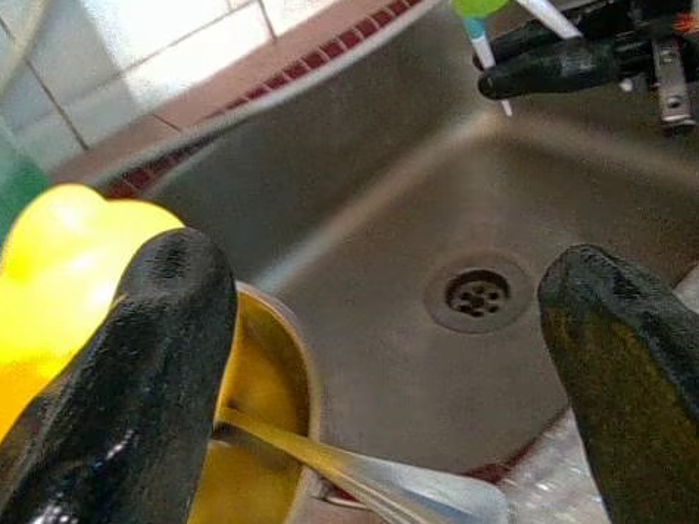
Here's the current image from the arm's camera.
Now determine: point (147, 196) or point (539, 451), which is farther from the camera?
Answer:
point (147, 196)
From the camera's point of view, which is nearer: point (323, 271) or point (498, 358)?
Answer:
point (498, 358)
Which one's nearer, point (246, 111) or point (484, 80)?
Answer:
point (484, 80)
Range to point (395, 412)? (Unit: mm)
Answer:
422
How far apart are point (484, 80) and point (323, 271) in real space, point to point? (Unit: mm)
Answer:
277
